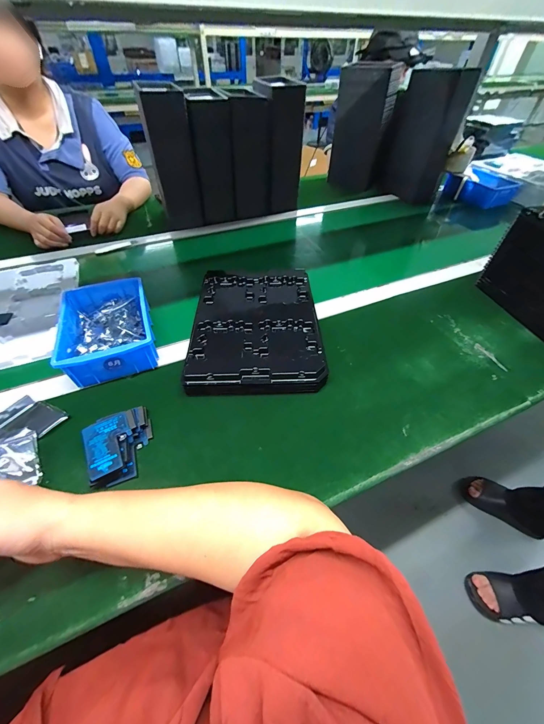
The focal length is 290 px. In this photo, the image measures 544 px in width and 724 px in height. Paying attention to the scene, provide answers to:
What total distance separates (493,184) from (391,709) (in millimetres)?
1330

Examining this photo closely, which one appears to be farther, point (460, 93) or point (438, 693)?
point (460, 93)

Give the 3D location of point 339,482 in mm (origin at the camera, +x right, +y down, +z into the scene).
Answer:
(82, 148, 348)

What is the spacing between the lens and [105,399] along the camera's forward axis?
433 millimetres

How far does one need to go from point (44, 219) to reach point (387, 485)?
1409 mm

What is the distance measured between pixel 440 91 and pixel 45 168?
3.948 feet

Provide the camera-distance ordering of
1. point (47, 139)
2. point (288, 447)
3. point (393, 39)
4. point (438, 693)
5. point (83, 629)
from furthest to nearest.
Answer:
point (393, 39) → point (47, 139) → point (288, 447) → point (83, 629) → point (438, 693)

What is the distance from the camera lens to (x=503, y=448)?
1.133 m

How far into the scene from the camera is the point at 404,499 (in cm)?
108.3

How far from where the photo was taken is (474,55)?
0.836 m

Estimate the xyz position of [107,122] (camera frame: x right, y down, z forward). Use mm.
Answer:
(-517, -755, 896)

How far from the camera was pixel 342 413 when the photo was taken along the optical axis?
1.347 ft

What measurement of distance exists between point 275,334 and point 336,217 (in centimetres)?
74.7

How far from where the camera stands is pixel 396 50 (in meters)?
1.132

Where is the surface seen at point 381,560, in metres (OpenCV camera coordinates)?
(0.080, 0.146, 0.209)

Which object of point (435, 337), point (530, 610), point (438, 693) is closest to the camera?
point (438, 693)

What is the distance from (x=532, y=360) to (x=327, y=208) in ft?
2.522

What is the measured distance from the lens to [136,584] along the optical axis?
0.280 metres

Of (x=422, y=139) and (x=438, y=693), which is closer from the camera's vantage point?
(x=438, y=693)

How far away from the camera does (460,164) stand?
952 mm

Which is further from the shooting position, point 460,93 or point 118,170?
point 118,170

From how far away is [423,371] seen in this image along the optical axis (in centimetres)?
46.7

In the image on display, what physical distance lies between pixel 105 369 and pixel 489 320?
0.694 metres
